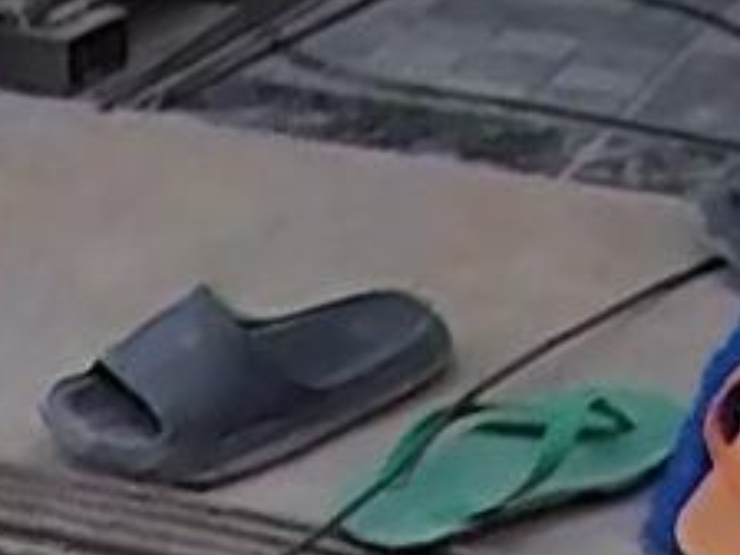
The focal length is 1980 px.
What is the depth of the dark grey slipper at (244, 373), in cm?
121.2
